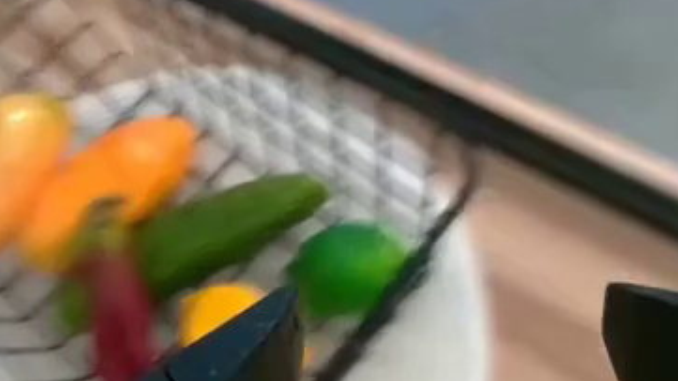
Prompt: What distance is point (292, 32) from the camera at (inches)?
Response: 17.2 in

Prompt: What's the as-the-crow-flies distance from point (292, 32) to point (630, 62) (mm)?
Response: 1216 mm

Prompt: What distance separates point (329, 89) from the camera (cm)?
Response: 41.7 cm

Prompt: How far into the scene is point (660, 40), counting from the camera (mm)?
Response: 1406 mm

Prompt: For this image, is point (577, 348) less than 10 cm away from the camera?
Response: no

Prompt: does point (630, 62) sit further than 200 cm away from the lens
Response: no

